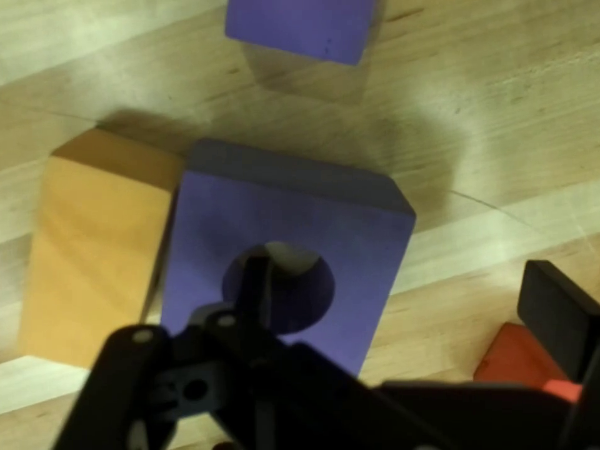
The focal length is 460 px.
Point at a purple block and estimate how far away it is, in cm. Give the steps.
Location: (319, 29)
Opposite edges: (226, 32), (368, 32)
Size in pixels = 368 - 226 = 142 px
Real size ≈ 3.8 cm
Distance = focal length · real size / size in pixels = 460 · 3.8 / 142 = 12.3 cm
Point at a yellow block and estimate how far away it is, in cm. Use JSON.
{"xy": [110, 182], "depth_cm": 13.8}
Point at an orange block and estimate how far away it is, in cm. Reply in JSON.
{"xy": [515, 363], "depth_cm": 19.8}
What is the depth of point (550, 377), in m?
0.18
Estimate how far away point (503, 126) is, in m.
0.18
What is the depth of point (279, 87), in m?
0.17
